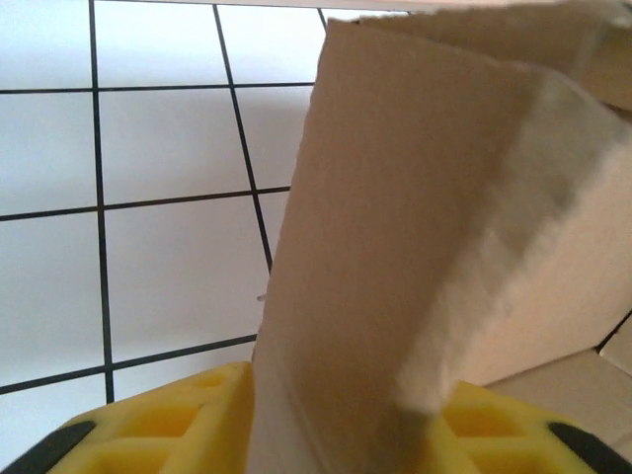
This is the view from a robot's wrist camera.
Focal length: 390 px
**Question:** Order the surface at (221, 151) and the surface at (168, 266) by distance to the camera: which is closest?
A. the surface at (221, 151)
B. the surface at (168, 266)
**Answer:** B

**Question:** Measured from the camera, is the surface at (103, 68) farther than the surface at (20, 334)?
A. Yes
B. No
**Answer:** A

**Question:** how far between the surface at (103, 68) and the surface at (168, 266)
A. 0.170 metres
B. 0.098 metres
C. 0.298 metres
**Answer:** A

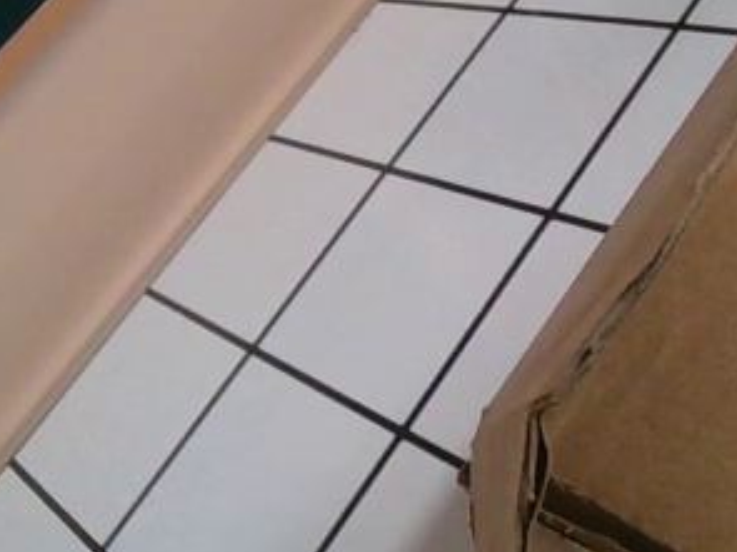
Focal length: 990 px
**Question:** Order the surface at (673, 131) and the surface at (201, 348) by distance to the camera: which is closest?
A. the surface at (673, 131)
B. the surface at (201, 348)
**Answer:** A

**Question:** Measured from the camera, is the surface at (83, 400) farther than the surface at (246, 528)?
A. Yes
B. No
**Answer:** A

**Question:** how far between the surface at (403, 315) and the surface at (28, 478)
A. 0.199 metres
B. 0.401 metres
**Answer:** A

